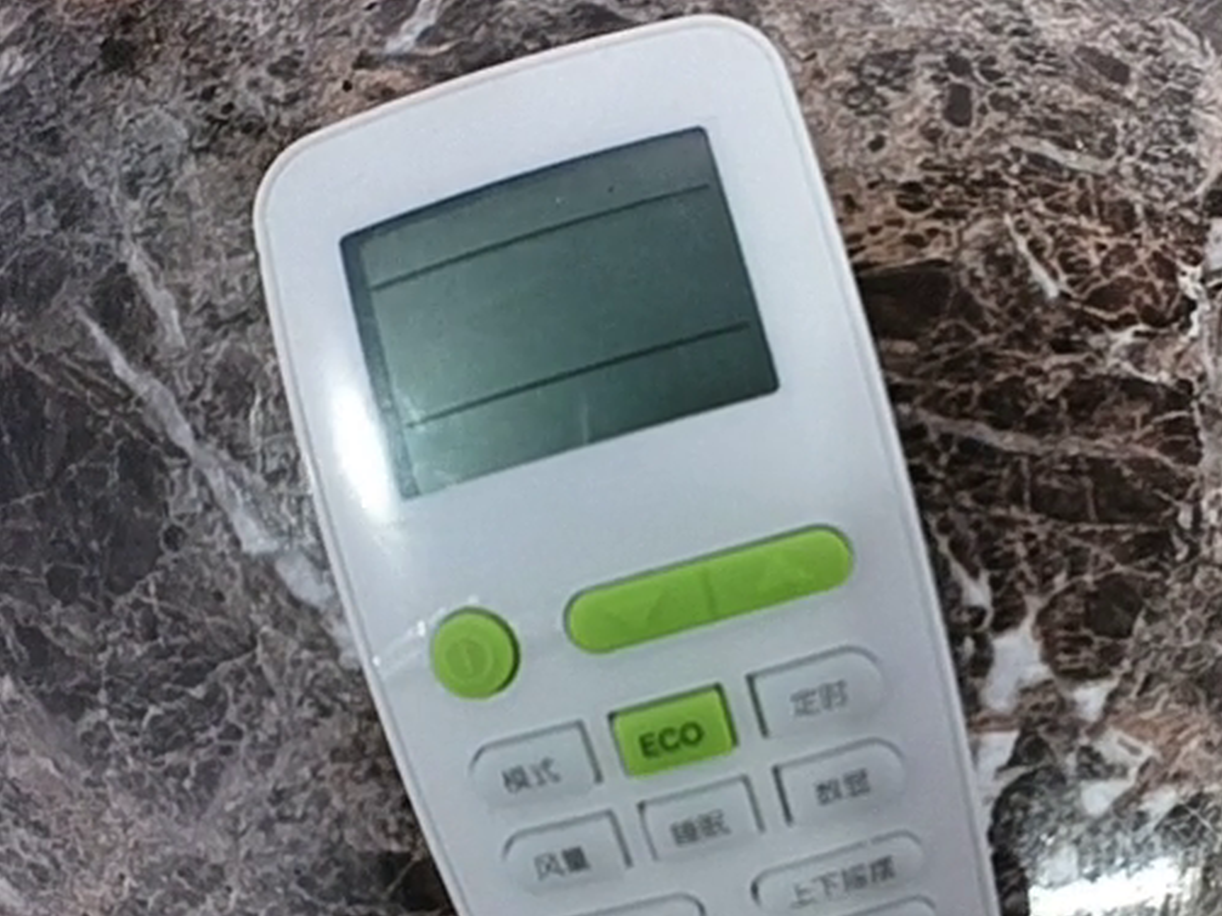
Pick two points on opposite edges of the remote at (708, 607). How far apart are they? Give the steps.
True span ≈ 5.4 cm
Edge pixels: (371, 695), (924, 552)
Span in the image = sqrt((924 - 371)^2 + (695 - 552)^2) = 571 px
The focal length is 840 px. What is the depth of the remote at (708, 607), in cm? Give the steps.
Depth = focal length * true span / span in the image = 840 * 5.4 / 571 = 7.9 cm
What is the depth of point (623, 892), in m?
0.08
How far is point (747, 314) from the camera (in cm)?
7.3
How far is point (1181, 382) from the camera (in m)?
0.09
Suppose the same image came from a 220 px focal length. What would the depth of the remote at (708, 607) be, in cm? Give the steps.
Depth = focal length * true span / span in the image = 220 * 5.4 / 571 = 2.1 cm
